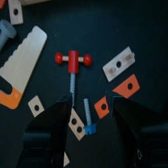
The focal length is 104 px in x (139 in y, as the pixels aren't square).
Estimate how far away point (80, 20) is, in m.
0.245
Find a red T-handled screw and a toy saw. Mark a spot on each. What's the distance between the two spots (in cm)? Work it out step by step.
Red T-handled screw: at (72, 60), depth ≈ 22.7 cm
Toy saw: at (23, 59), depth ≈ 24.4 cm
Difference across the image ≈ 12.0 cm
Depth difference = 24.4 - 22.7 = 1.7 cm
Total distance = √(difference across the image² + depth difference²) = √(12.0² + 1.7²) = 12.1 cm
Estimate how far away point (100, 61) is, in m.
0.245
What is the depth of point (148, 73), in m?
0.239
